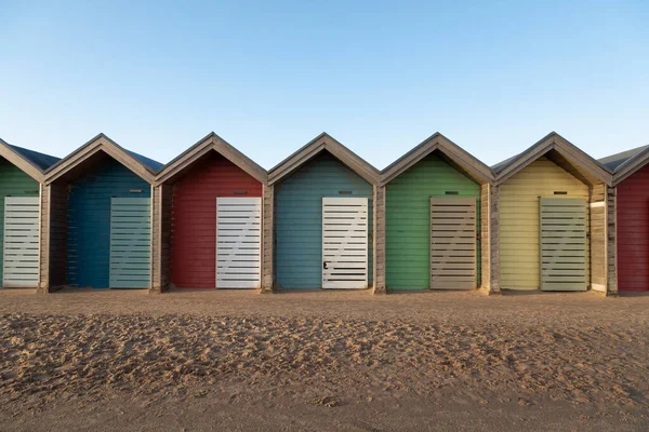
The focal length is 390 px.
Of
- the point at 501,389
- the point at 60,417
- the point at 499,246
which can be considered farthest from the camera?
the point at 499,246

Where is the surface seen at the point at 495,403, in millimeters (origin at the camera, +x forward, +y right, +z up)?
(4098, 1783, -1952)

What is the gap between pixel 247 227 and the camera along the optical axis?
38.5 feet

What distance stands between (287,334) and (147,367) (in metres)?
2.29

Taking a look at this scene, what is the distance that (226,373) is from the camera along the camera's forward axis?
489 cm

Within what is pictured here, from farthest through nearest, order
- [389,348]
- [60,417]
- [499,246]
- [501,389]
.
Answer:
[499,246]
[389,348]
[501,389]
[60,417]

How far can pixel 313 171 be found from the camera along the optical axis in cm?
1180

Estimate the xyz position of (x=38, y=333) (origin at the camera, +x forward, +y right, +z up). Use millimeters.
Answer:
(6664, -4840, -1985)

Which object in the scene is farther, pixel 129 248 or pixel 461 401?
pixel 129 248

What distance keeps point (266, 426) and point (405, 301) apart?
675 cm

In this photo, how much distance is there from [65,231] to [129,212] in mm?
1967

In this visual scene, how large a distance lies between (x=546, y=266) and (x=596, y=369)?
693 cm

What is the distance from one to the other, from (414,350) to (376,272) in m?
5.01

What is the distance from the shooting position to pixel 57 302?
962 centimetres

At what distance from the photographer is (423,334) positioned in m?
6.66

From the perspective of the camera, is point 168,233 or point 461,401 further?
point 168,233

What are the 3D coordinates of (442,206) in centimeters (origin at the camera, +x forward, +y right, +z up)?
(1155, 347, 27)

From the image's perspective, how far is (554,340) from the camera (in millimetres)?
6332

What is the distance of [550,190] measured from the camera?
11539 mm

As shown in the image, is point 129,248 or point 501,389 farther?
point 129,248

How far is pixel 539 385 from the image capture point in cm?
454

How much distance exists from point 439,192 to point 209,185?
690 centimetres

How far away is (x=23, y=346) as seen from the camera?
5938mm
